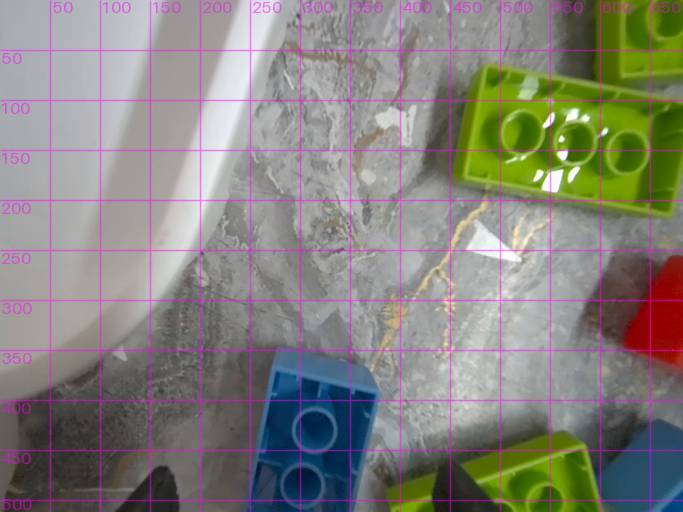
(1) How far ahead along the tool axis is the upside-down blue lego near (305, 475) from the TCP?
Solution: Around 13 millimeters forward.
